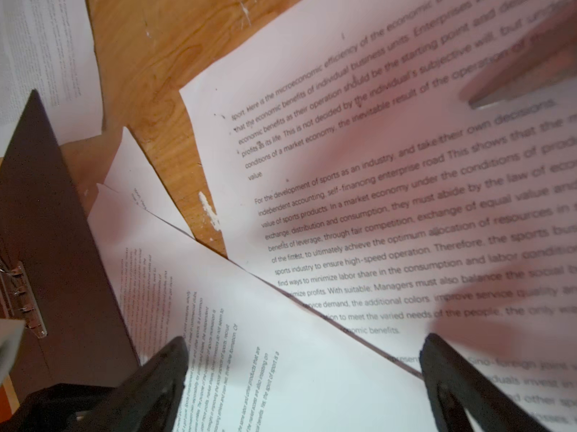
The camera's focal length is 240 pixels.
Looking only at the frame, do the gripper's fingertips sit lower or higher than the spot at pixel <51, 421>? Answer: higher
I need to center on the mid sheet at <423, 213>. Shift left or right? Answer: right
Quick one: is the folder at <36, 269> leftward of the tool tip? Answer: yes
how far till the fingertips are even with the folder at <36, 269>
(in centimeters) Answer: 18.6 centimeters
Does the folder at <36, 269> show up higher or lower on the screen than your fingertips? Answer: higher
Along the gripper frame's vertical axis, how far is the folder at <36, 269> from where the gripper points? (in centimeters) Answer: down 11.5 centimeters
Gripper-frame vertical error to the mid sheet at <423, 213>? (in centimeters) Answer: up 4.2 centimeters
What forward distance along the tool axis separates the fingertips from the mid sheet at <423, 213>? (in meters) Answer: 0.025 meters
